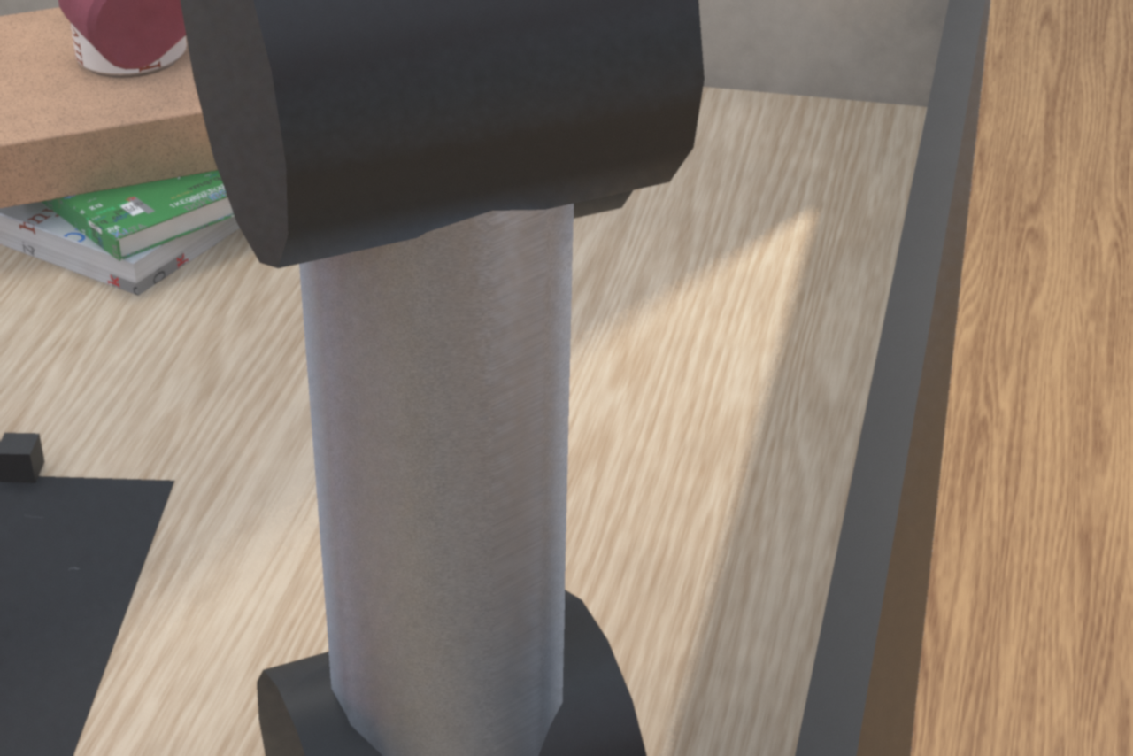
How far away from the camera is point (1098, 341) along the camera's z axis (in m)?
2.508

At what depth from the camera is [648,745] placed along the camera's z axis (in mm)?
892

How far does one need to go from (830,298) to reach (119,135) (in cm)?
41.4

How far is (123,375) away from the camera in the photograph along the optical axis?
1129 millimetres

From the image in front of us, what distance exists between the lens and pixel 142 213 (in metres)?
1.198

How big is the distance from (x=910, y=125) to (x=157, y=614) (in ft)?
2.043

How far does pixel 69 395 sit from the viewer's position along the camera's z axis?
43.88 inches

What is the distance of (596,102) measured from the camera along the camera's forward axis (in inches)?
21.05

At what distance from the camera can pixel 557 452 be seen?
0.637 meters

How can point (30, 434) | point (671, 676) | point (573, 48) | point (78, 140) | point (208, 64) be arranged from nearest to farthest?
point (573, 48), point (208, 64), point (671, 676), point (30, 434), point (78, 140)

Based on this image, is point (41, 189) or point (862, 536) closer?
point (862, 536)

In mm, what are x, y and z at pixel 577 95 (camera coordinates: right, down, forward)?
(3, -71, 532)

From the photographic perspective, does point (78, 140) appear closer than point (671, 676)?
No

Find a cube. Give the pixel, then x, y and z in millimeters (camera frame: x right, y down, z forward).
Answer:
(20, 458), at (-269, 40, 1041)

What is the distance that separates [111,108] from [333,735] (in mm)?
619

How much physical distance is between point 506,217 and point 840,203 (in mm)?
734

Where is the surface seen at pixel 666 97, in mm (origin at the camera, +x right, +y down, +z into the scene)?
(26, -72, 543)

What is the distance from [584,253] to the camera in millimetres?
1226
